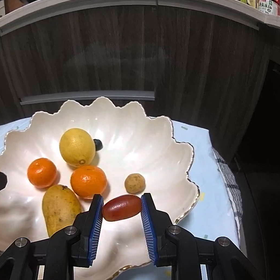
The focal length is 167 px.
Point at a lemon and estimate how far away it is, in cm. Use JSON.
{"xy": [77, 146], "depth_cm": 22.2}
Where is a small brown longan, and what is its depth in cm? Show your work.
Location: (134, 183)
Edge pixels: (124, 184), (145, 184)
Apparent size = 145 - 124 = 21 px
Physical size ≈ 2.7 cm
Distance from the camera = focal length × physical size / apparent size = 167 × 2.7 / 21 = 21.5 cm
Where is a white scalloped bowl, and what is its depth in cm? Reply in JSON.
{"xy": [146, 144], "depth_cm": 24.8}
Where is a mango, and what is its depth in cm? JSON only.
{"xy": [60, 209], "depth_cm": 17.0}
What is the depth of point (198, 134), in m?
0.285
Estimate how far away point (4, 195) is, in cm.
19.2
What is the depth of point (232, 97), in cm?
50.3
